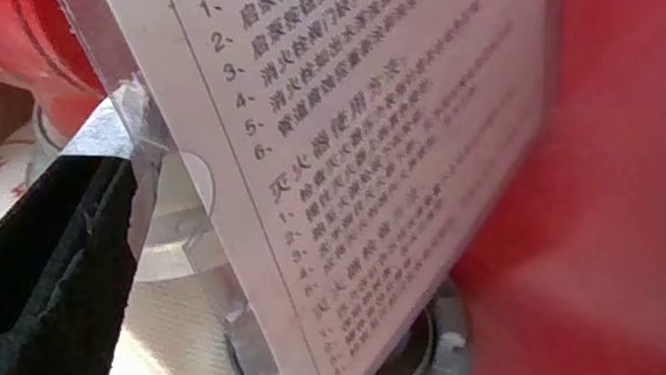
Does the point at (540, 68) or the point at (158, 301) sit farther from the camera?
the point at (158, 301)
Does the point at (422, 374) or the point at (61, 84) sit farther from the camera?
the point at (422, 374)
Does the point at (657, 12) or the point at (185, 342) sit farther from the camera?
the point at (185, 342)
